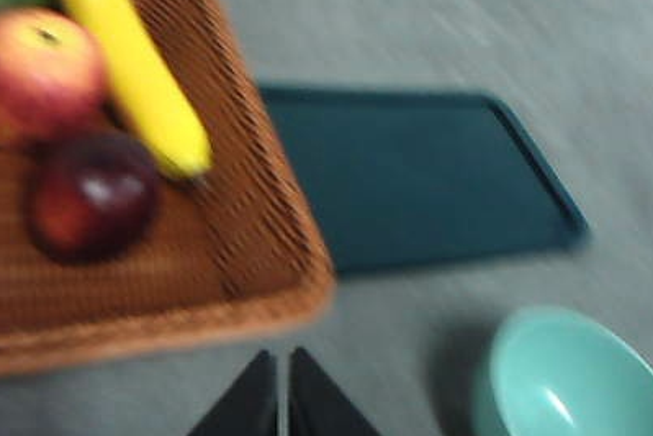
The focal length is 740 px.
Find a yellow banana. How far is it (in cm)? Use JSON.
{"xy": [117, 36], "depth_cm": 42.4}
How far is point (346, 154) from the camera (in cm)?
51.9
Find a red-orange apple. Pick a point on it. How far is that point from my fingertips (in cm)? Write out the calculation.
Where the fingertips would meet: at (289, 371), depth ~ 12.3 cm
Red-orange apple: at (30, 74), depth ~ 35.9 cm
Ahead = object depth - fingertip depth = 35.9 - 12.3 = 23.6 cm
Right of the fingertips ~ -12.3 cm
Down from the fingertips ~ -8.7 cm
Straight-line distance = sqrt(ahead**2 + right**2 + down**2) = sqrt(23.6**2 + (-12.3)**2 + (-8.7)**2) = 28.0 cm
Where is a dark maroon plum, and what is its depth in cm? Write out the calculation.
Position in the image: (94, 194)
Edge pixels: (23, 215), (159, 181)
Size in pixels = sqrt((159 - 23)**2 + (215 - 181)**2) = 140 px
True size ~ 6.8 cm
Distance from the camera = focal length * true size / size in pixels = 740 * 6.8 / 140 = 35.9 cm
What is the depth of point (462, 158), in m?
0.568
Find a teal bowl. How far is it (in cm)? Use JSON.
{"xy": [586, 422], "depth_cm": 43.3}
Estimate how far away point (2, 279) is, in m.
0.355
